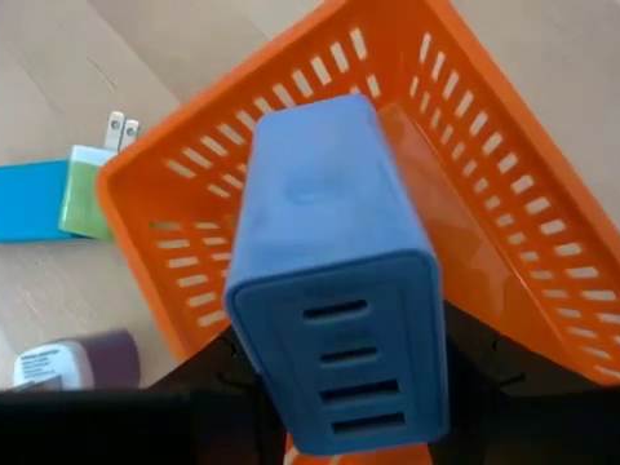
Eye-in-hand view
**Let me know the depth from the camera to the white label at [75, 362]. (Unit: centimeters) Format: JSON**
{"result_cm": 15.4}

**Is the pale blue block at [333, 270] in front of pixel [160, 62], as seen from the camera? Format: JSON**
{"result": true}

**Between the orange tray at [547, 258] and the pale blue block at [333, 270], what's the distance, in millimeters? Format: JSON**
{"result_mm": 96}

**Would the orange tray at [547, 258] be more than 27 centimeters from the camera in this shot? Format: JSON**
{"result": false}

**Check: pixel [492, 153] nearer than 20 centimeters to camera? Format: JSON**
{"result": true}

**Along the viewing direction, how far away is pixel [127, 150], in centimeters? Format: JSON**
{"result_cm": 12.2}

